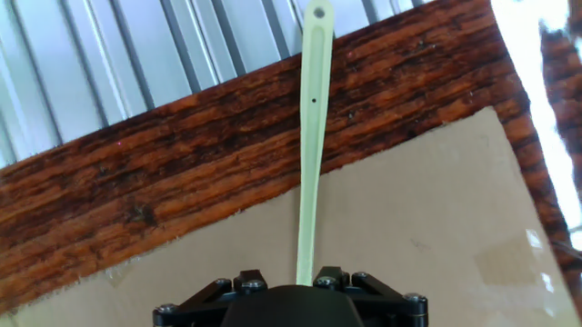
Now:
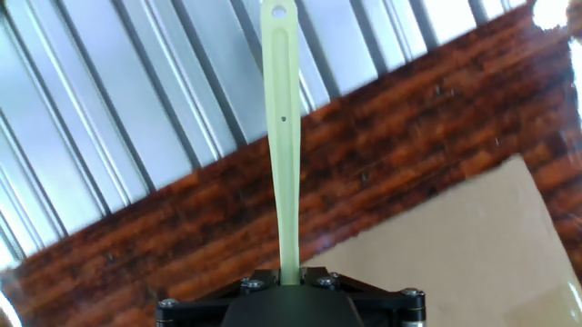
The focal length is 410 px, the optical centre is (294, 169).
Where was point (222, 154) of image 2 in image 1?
[221, 80]
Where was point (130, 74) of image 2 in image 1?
out of view
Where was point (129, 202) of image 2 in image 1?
[128, 116]
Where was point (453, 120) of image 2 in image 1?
[433, 70]
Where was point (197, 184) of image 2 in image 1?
[195, 106]
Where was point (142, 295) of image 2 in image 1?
[127, 210]
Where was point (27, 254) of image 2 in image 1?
[18, 158]
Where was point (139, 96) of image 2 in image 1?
[152, 19]
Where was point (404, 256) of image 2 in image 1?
[382, 193]
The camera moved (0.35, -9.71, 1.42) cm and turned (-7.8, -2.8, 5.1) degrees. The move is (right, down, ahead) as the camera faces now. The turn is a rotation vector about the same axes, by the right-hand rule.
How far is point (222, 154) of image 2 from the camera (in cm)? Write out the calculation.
Match in image 1: (221, 80)
Lens distortion: small
Without the rotation = (221, 80) rotated by (7.8, 2.8, -5.1) degrees = (229, 27)
Shift in y = 27 − 154 = -127 px
Pixels from centre = 27 − 169 = -142 px
Depth = (focal length × move down − pixels from centre × move ahead) ÷ shift = (410 × (-9.71) − (-142) × 1.42) ÷ (-127) = (-3981.1 − (-201.64)) ÷ (-127) = -3779.46 ÷ (-127) = 29.8 cm
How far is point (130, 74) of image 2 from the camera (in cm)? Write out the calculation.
Match in image 1: out of view, so can't triangulate
Estimated depth ≈ 28.8 cm
